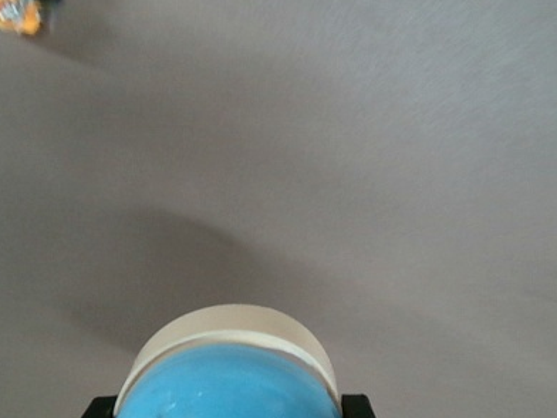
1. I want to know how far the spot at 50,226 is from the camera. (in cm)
Approx. 23.0 centimetres
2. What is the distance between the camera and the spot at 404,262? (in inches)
Approx. 9.1 inches
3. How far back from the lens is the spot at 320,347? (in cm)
Approx. 14.8 centimetres
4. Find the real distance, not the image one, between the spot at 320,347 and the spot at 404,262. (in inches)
Approx. 3.7 inches
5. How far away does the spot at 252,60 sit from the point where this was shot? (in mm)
Approx. 213 millimetres
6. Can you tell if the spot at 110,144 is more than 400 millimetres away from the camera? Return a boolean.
False
